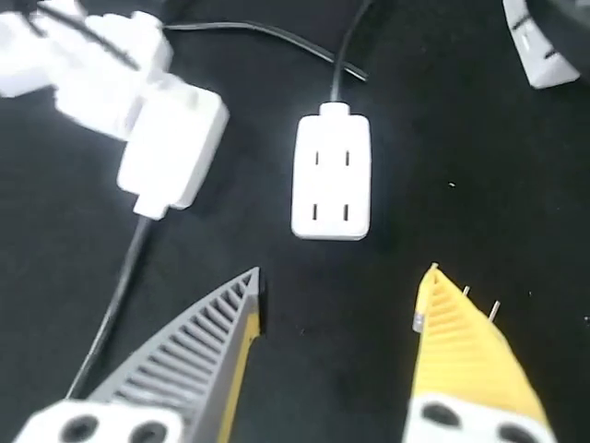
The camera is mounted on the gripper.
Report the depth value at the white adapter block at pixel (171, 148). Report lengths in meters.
0.167 meters.
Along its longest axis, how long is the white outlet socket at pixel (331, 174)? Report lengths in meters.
0.057 meters.
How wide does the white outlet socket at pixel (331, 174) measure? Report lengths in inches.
1.2 inches.
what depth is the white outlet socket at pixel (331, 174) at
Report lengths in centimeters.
16.3 centimeters.
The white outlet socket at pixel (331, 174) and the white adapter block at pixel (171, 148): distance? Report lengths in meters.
0.065 meters.
